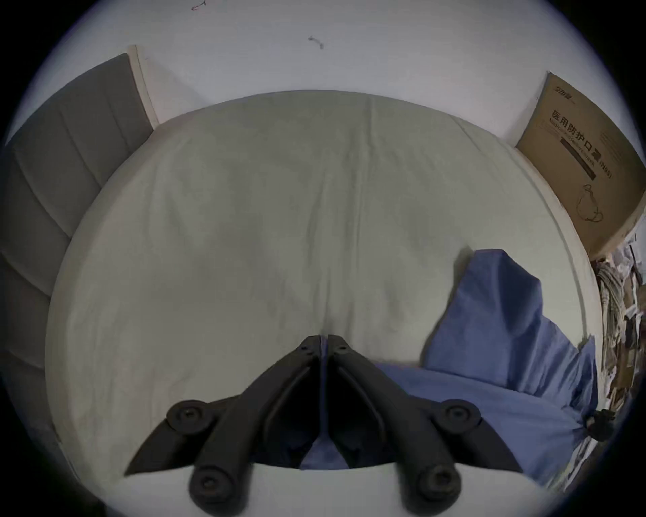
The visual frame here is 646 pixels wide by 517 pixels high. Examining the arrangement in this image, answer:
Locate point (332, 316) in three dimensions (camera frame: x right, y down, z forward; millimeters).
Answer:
(6, 39, 127)

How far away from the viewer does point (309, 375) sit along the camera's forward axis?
0.078 m

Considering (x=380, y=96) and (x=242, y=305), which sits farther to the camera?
(x=380, y=96)

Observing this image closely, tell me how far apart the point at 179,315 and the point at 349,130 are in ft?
1.093

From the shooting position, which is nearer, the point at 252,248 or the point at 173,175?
the point at 252,248

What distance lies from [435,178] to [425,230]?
105 mm

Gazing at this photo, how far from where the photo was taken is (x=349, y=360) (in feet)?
0.261

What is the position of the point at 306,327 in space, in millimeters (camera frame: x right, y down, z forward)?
(-11, 46, 123)

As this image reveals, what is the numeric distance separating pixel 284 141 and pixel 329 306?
0.238 meters

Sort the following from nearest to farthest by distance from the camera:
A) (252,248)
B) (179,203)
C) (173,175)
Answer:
(252,248) → (179,203) → (173,175)

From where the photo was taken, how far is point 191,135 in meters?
0.286

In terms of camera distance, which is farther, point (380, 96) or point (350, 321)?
point (380, 96)

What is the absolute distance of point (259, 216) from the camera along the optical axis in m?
0.167

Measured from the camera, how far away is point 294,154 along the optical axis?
221 millimetres

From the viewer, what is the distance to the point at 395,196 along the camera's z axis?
0.188 m

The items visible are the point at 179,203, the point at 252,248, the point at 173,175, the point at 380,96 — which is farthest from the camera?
the point at 380,96

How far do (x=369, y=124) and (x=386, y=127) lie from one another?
0.032m

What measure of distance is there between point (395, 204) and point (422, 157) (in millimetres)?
136

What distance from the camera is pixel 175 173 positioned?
0.694 ft

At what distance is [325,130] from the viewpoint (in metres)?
0.263

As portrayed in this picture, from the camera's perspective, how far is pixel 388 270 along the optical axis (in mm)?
145

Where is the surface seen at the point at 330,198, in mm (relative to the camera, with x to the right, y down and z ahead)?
(7, -59, 181)

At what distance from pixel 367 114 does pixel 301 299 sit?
393 millimetres
